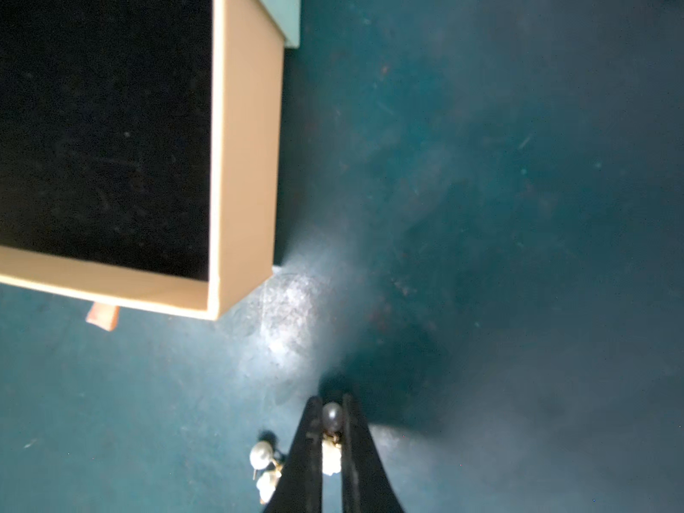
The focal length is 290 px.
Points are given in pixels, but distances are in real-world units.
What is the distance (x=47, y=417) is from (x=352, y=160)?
0.552 ft

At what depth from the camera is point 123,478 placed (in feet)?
0.40

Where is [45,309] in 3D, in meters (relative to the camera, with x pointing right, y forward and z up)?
(-0.122, 0.109, -0.020)

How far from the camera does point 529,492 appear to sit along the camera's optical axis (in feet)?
0.32

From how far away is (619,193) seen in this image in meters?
0.08

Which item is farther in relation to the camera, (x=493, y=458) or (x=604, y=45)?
(x=493, y=458)

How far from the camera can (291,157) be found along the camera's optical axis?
87 millimetres

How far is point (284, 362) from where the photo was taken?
0.10m

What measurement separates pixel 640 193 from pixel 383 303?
0.07 meters

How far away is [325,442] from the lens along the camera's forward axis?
99 mm

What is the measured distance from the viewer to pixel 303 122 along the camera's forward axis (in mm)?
85

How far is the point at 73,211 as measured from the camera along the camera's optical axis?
0.290ft

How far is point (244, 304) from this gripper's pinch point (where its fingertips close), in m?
0.04

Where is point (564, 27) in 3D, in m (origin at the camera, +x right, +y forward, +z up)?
(0.055, 0.075, 0.053)

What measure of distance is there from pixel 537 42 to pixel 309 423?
0.12m

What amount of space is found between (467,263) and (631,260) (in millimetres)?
41

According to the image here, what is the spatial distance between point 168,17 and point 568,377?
0.15 m

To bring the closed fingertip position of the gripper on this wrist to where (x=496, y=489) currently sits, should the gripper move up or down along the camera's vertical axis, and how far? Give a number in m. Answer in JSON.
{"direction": "down", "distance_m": 0.022}

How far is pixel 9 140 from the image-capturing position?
85 millimetres

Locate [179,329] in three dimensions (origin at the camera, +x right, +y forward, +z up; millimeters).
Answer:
(-61, 103, -25)

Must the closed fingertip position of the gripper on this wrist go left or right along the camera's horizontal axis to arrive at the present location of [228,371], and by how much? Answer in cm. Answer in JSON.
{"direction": "left", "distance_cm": 3.6}

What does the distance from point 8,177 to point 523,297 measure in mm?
167

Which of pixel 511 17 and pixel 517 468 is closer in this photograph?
pixel 511 17

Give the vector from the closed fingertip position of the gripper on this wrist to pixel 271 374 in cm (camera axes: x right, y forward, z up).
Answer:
(-1.9, 0.7, 1.0)
